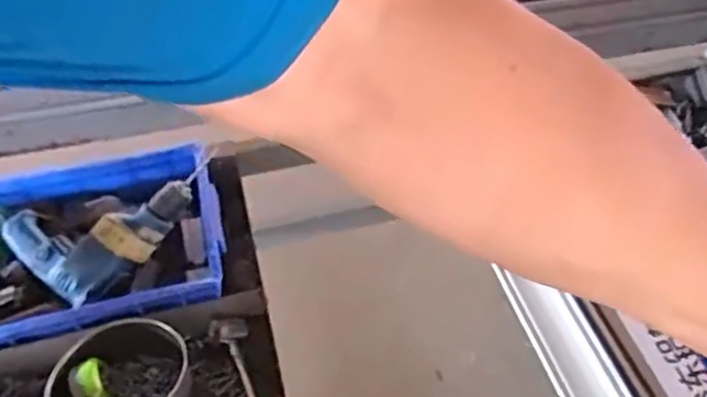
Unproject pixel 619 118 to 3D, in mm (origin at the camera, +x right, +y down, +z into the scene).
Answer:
(105, -31, 253)

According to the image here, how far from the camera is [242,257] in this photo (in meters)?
0.974

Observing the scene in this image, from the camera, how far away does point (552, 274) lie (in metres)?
0.269

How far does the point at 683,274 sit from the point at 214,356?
696mm

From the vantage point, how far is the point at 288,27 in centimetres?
22.4

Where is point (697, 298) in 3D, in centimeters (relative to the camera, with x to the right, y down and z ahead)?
(13.8, 4.0, 25.6)

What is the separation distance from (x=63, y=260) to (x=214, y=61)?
730mm

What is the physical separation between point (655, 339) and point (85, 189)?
0.857m

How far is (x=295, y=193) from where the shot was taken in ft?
3.826

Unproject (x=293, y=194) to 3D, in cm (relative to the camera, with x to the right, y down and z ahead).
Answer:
(-9.6, -0.7, 116.7)

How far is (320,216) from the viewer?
1187 mm

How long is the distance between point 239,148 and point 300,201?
175 mm

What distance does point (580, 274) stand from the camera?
262 mm

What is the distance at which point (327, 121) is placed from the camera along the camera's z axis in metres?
0.248

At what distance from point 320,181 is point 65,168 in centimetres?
37.9

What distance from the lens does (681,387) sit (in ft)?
0.989

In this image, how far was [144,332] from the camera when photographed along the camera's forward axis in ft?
2.726
